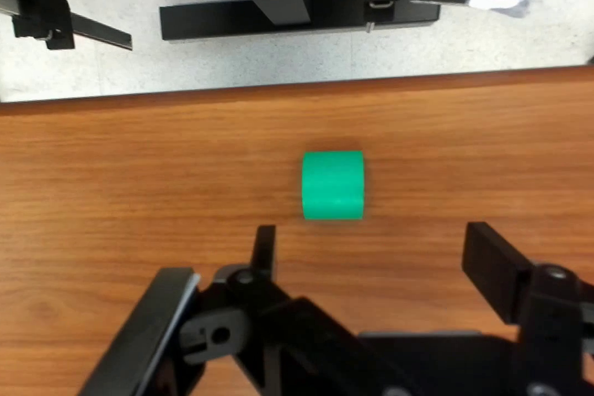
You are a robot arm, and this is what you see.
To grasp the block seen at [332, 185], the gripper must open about 3.0 centimetres.
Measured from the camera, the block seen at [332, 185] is 19.1 centimetres away.
